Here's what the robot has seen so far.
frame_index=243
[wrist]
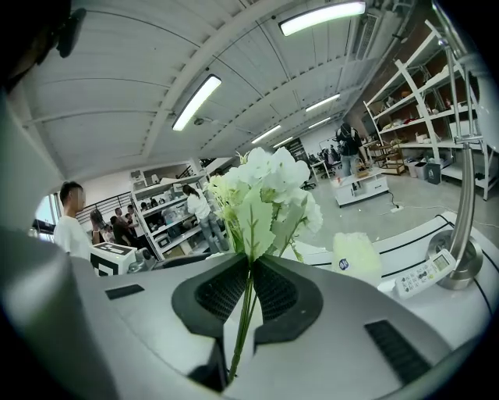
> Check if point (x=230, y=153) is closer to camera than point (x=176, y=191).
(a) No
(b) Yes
a
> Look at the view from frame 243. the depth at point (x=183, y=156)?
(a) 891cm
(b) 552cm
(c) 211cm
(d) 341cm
d
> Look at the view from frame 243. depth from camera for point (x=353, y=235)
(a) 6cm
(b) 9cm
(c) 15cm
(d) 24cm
d
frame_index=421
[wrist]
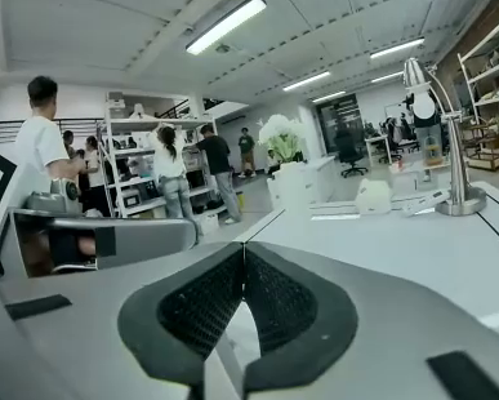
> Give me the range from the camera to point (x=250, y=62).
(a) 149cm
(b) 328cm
b
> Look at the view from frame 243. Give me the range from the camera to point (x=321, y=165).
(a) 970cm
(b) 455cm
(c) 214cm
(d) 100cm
b
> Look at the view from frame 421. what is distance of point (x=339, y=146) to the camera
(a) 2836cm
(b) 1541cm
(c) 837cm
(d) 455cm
d
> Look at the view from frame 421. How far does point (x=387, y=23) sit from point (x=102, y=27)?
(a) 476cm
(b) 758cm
a
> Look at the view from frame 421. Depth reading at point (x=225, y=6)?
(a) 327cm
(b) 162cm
b
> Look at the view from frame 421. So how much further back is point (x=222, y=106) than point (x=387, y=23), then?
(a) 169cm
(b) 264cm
b
